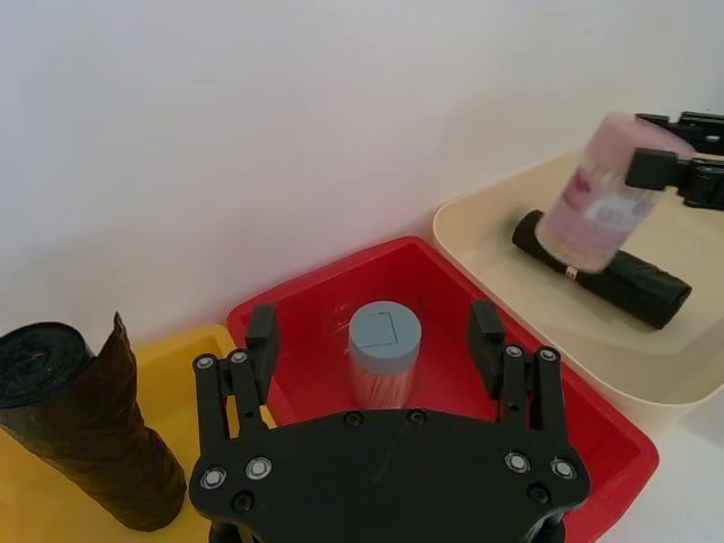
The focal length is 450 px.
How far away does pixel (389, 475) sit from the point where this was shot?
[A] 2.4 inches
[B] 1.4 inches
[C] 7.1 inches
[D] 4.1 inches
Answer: D
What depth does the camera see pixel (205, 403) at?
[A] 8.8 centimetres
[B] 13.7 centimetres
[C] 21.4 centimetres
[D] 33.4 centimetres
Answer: B
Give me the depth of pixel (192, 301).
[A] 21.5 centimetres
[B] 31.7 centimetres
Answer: B
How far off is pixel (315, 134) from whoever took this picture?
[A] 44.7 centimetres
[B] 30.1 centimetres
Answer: B
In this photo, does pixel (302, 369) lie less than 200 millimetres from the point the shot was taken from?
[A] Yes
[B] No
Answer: B
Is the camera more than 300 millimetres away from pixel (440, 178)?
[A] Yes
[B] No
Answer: A
